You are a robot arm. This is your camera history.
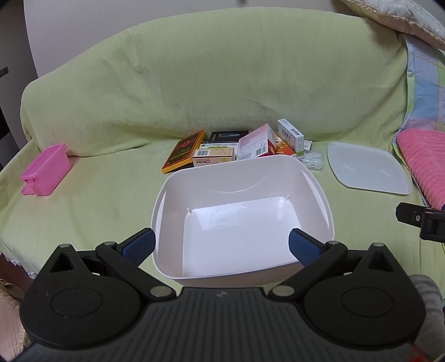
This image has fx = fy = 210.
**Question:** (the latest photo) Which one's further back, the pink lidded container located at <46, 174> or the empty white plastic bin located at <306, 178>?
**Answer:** pink lidded container

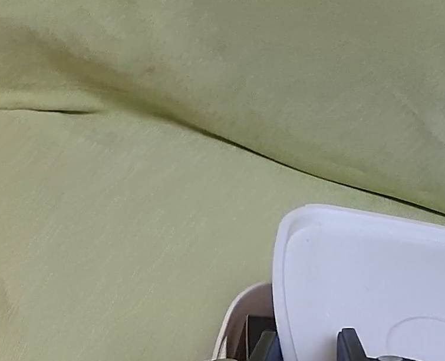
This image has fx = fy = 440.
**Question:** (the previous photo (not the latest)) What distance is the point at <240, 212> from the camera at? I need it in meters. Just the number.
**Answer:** 0.46

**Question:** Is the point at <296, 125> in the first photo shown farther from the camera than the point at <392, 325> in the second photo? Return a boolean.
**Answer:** true

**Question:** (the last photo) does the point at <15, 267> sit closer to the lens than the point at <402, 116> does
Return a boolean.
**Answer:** true

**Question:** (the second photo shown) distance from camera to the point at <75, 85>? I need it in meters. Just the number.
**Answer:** 0.63

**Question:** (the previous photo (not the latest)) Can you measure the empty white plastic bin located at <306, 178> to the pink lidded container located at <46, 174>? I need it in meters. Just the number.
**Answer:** 0.90

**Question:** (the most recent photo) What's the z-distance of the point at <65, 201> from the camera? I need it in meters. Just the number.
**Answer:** 0.51

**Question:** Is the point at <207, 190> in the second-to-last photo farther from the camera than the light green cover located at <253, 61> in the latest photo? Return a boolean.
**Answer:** false

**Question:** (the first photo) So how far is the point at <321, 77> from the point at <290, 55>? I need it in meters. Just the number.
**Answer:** 0.11

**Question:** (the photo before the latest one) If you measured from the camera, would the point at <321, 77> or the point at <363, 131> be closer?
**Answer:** point at <321, 77>

